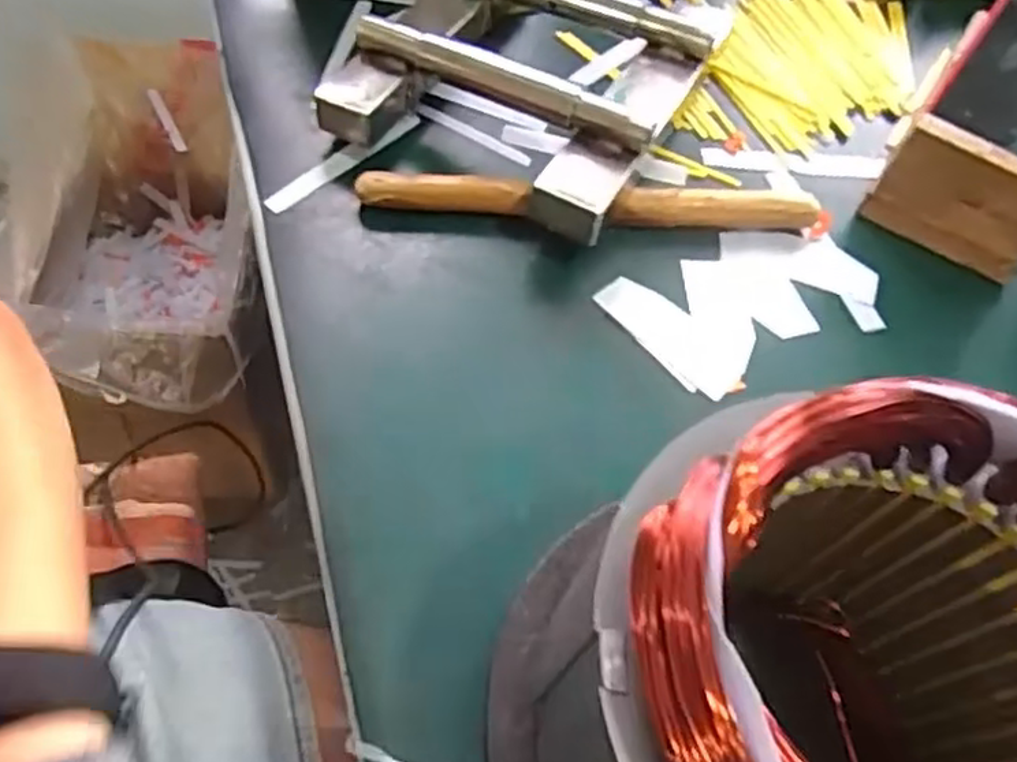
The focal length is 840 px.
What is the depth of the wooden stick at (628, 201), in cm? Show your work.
Edge pixels: (355, 192), (828, 218)
Physical size ≈ 26.3 cm
Size in the image = √((828 − 355)² + (218 − 192)²) = 474 px
Depth = focal length × physical size / size in the image = 840 × 26.3 / 474 = 46.6 cm
